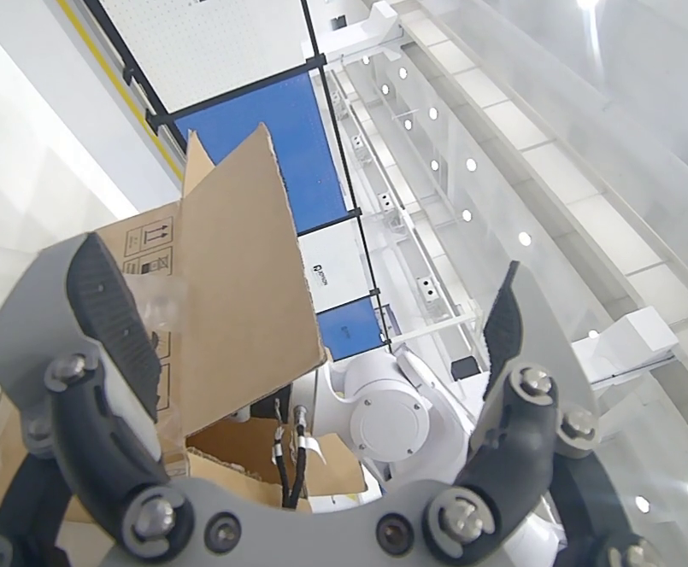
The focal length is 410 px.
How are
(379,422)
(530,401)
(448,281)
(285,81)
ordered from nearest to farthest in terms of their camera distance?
(530,401), (379,422), (285,81), (448,281)

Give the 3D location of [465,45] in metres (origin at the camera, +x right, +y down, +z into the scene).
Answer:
(1.933, -3.769, 6.259)

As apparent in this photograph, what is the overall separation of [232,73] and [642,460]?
248.20 inches

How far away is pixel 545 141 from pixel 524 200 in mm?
827

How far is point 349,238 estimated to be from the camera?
3.791 meters

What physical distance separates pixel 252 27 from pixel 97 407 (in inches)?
101.39

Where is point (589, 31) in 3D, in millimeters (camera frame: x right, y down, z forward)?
(2847, -2915, 4565)

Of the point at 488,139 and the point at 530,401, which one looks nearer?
the point at 530,401

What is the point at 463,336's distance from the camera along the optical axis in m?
6.874

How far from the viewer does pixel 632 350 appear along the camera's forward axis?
14.606 ft

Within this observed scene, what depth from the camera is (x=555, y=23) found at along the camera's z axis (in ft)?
16.191

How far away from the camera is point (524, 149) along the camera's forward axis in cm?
550.4

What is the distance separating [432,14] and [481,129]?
227.7 cm

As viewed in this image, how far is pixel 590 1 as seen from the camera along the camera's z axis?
436.7 cm

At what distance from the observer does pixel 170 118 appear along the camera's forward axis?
7.976 feet

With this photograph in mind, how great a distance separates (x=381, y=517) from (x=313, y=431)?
14.02 inches

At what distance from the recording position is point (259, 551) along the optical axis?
0.196 ft

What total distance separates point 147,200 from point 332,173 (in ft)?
4.995

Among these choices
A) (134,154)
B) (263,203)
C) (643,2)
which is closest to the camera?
(263,203)

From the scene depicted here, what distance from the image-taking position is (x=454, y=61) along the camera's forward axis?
20.397ft

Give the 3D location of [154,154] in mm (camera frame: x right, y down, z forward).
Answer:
(-1135, -771, 2295)

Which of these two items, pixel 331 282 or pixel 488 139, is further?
pixel 488 139

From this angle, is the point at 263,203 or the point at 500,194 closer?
the point at 263,203
